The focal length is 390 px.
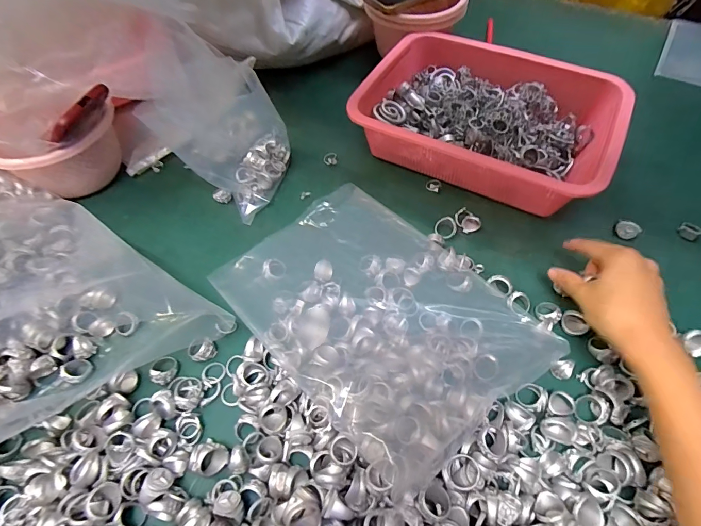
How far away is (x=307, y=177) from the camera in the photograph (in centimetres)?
51.6

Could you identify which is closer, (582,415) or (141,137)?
(582,415)

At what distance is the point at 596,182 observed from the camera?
405 millimetres

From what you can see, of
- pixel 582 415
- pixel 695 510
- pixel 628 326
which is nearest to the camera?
pixel 695 510

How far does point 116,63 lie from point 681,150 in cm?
75.7

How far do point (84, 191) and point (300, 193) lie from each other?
0.27m

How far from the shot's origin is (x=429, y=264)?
42.1cm

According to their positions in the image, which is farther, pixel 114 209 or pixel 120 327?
pixel 114 209

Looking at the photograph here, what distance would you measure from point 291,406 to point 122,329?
0.637 feet

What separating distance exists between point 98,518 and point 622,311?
432 mm

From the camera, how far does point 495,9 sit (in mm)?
780

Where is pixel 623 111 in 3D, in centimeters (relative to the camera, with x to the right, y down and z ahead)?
(31.8, -17.6, 45.5)

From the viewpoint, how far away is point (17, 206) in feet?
1.42

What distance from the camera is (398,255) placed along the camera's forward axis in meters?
0.43

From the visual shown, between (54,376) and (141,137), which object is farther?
(141,137)

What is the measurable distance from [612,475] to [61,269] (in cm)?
55.0

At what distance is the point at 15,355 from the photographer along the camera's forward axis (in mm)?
372

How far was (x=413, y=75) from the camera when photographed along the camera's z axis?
0.56 meters

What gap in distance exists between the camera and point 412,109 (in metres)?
0.51

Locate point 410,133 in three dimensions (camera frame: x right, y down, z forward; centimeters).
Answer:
(7.3, -15.9, 48.1)

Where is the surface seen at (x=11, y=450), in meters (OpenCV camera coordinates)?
(-0.292, 0.162, 0.337)

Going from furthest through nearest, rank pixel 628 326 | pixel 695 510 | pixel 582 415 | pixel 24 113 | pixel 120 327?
1. pixel 24 113
2. pixel 120 327
3. pixel 582 415
4. pixel 628 326
5. pixel 695 510

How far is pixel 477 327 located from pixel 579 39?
2.158 ft
